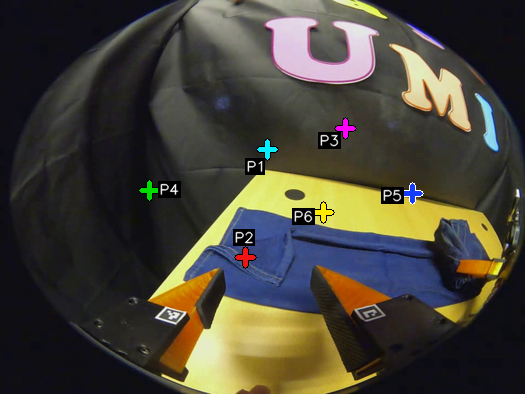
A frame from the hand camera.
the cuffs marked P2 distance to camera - 0.27 meters
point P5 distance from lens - 0.43 meters
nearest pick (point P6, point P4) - point P6
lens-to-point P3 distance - 0.40 meters
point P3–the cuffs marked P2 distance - 0.43 meters
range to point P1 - 0.52 meters
